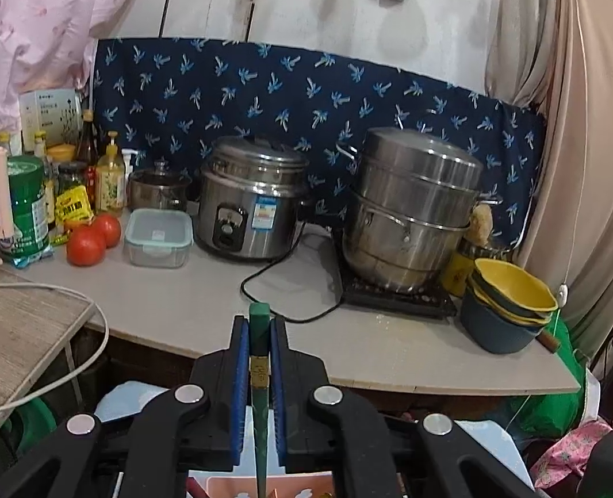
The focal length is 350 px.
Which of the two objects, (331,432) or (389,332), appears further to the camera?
(389,332)

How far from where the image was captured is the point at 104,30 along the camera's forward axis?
0.819m

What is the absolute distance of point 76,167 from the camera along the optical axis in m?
0.725

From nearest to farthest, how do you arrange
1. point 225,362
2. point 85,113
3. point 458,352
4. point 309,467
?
point 309,467 < point 225,362 < point 458,352 < point 85,113

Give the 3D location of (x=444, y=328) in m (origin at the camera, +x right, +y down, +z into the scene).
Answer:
(0.319, 0.180, 0.753)

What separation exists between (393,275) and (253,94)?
2.014 feet

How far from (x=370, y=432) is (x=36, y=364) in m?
0.479

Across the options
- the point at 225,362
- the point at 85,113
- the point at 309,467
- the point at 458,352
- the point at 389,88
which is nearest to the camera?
the point at 309,467

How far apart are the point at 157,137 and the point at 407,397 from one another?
3.217 feet

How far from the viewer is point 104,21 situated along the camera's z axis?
2.527 feet

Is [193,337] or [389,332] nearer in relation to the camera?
[193,337]

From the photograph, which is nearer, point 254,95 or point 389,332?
point 389,332

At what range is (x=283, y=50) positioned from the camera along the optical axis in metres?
0.861

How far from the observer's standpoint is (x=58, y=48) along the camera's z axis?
2.154 feet

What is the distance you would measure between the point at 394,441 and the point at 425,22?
1210 millimetres

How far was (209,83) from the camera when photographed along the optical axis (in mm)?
900

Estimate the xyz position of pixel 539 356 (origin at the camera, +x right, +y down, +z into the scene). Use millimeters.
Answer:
(588, 269, 711)

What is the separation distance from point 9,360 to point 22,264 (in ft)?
0.964

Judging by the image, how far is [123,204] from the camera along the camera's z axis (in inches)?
33.75

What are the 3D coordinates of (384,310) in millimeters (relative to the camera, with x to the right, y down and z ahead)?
(176, 137, 765)

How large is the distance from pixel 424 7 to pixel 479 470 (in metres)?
1.234

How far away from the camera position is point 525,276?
0.780 m

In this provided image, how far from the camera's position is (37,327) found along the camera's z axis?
0.407 meters
